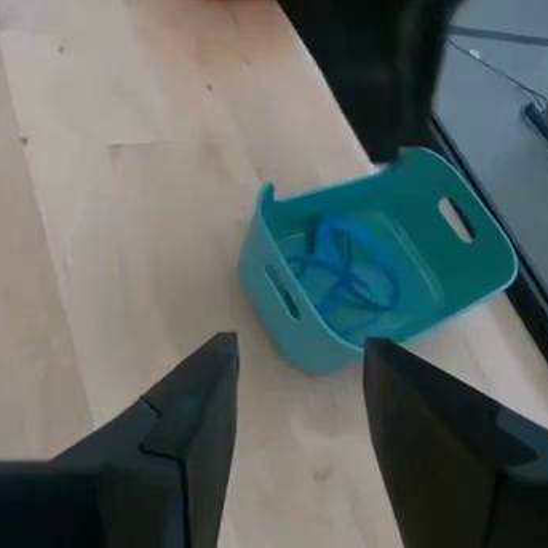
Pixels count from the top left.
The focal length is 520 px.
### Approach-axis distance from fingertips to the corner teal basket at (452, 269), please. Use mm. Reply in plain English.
Approximately 219 mm.

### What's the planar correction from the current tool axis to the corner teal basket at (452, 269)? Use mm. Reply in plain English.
You'd move 118 mm right and 67 mm down.

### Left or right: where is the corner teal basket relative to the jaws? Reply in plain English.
Right.

